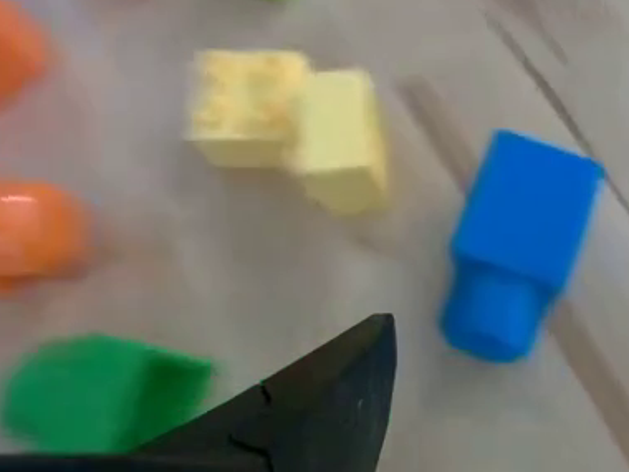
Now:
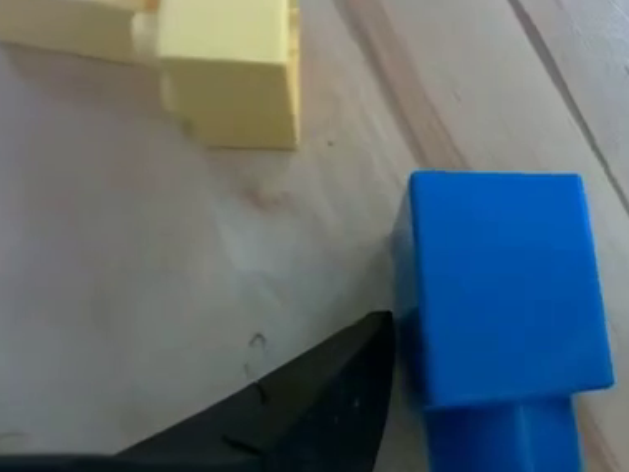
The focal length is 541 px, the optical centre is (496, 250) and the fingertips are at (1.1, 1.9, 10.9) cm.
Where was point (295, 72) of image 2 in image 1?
[380, 162]
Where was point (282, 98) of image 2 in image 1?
[372, 184]
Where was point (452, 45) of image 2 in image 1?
[488, 114]
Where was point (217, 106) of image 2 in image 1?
[336, 192]
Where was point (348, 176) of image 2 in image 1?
[423, 218]
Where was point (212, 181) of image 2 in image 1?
[339, 235]
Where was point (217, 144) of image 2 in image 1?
[339, 212]
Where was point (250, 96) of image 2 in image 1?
[354, 184]
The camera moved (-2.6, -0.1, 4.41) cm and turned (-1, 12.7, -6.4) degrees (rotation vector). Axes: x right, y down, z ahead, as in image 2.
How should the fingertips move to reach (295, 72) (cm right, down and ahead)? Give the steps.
Same point in image 1: (380, 162)
Lens distortion: small
With the camera's turn undone = (380, 162) rotated by (1, -12.7, 6.4) degrees = (258, 125)
Parallax in y = 125 − 72 = 53 px
Pixels from centre = 125 − 250 = -125 px
Depth = (focal length × move down − pixels from centre × move ahead) / parallax = (541 × (-0.1) − (-125) × 4.41) / 53 = (-54.1 − (-551.25)) / 53 = 497.15 / 53 = 9.4 cm
Right of the camera = (x − centre x) × depth / focal length = (295 − 496) × 9.4 / 541 = -3.5 cm
Down from the camera = (y − centre y) × depth / focal length = (72 − 250) × 9.4 / 541 = -3.1 cm
From the fingertips = (right, down, depth) − fingertips = (-3.5, -3.1, 9.4) − (1.1, 1.9, 10.9) = (-4.6, -5.0, -1.5) cm
Between the fingers? no
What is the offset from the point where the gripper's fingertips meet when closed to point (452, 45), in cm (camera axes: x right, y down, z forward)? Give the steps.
Same point in image 1: (488, 114)
Lens distortion: small
With the camera's turn undone = (488, 114) rotated by (1, -12.7, 6.4) degrees = (382, 93)
Parallax in x = 382 − 452 = -70 px
Pixels from centre = 382 − 496 = -114 px
Depth = (focal length × move right − pixels from centre × move ahead) / parallax = (541 × (-2.6) − (-114) × 4.41) / (-70) = (-1406.6 − (-502.74)) / (-70) = -903.86 / (-70) = 12.9 cm
Right of the camera = (x − centre x) × depth / focal length = (452 − 496) × 12.9 / 541 = -1.0 cm
Down from the camera = (y − centre y) × depth / focal length = (45 − 250) × 12.9 / 541 = -4.9 cm
From the fingertips = (right, down, depth) − fingertips = (-1.0, -4.9, 12.9) − (1.1, 1.9, 10.9) = (-2.1, -6.8, 2.0) cm
Between the fingers? no
